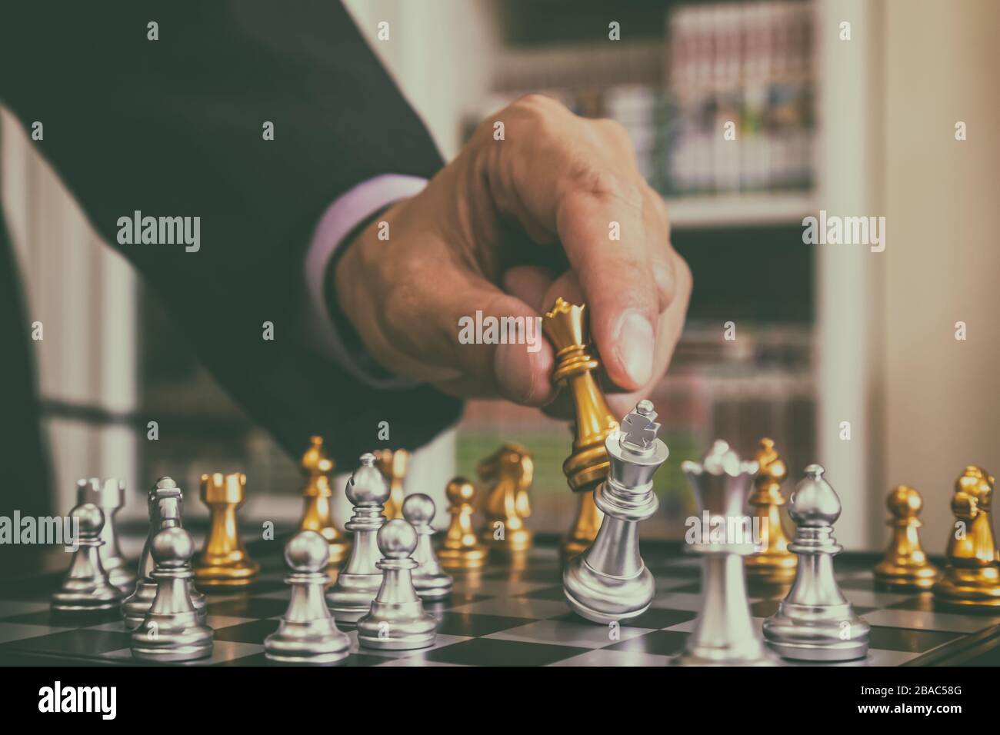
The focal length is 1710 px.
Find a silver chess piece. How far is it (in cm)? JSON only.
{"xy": [723, 564], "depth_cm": 46.6}
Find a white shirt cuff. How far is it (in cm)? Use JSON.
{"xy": [325, 252], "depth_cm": 76.5}
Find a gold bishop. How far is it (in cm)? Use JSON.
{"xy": [770, 521], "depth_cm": 62.7}
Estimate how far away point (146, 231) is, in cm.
79.7
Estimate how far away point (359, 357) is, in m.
0.770
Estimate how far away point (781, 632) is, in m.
0.476
